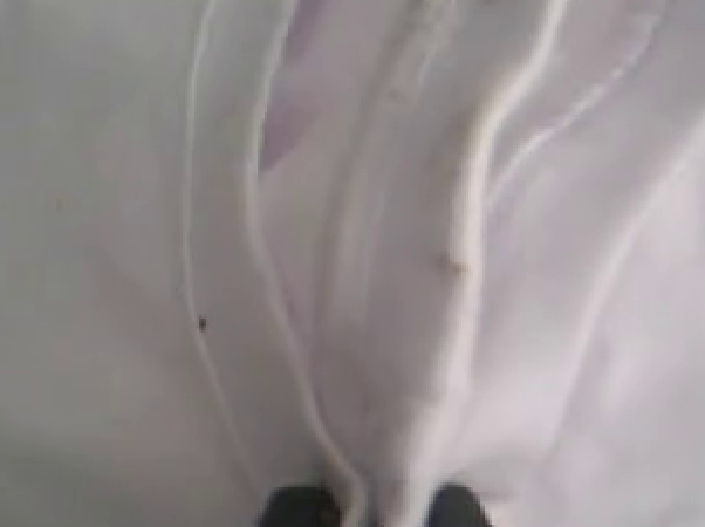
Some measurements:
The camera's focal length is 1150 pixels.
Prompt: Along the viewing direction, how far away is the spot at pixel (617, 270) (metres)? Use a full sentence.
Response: Along the camera's viewing axis, the spot at pixel (617, 270) is 0.233 m out.

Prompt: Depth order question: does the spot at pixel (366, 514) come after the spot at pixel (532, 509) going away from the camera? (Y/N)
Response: N

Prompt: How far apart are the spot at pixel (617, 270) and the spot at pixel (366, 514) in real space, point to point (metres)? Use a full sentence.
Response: A string stretched from the spot at pixel (617, 270) to the spot at pixel (366, 514) would measure 0.138 m.

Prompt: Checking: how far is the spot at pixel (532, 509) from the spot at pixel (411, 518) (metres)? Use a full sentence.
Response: From the spot at pixel (532, 509) to the spot at pixel (411, 518) it is 0.136 m.

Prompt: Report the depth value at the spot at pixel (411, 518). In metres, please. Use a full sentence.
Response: The camera's distance to the spot at pixel (411, 518) comes out to 0.106 m.

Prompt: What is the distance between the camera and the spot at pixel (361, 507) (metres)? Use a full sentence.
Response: In camera coordinates, the spot at pixel (361, 507) has a depth of 0.108 m.

